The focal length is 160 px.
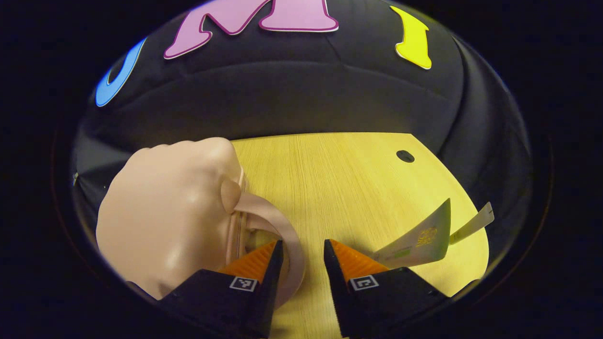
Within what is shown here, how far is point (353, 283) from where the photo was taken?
0.059 metres

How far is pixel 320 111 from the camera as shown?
1.046 feet

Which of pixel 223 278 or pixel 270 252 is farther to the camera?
pixel 270 252

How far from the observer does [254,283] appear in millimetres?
61

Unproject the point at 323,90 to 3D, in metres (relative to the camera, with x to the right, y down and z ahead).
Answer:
(0.045, -0.184, 0.277)

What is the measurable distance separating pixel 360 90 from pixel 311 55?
5.20 inches

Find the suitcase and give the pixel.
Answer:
[168,212]

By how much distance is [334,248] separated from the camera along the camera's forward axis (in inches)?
4.60

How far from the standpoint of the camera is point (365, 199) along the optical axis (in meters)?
0.238

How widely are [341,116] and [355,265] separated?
0.332 m

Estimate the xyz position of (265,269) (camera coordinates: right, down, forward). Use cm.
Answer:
(-2.6, 7.9, 8.5)

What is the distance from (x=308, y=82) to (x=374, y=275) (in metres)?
0.339

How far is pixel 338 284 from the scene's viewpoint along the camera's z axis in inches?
2.67

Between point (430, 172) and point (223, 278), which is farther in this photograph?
point (430, 172)

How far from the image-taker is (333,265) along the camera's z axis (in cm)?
9.0

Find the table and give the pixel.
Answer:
(341, 178)

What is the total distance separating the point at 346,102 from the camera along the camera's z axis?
11.69 inches

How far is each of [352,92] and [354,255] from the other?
0.324 metres
